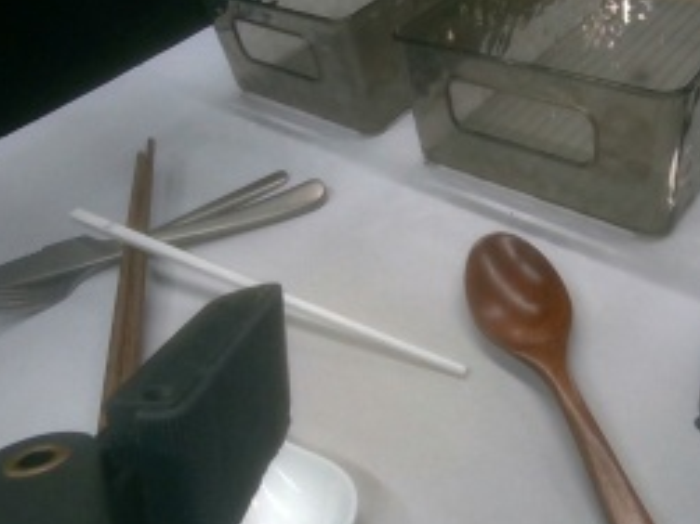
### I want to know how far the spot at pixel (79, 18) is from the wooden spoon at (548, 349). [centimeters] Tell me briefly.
Roughly 74.0 centimeters.

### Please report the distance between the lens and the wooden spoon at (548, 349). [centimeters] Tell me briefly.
It's about 22.6 centimeters away.

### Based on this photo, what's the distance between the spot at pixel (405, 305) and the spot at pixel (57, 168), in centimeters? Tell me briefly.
Approximately 30.7 centimeters.

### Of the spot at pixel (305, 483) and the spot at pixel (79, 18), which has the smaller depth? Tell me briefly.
I'd say the spot at pixel (305, 483).

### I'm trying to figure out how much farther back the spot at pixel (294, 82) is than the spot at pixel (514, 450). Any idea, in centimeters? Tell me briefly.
Estimated 20.1 centimeters.

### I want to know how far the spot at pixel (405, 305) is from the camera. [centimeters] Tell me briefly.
28.0 centimeters from the camera.

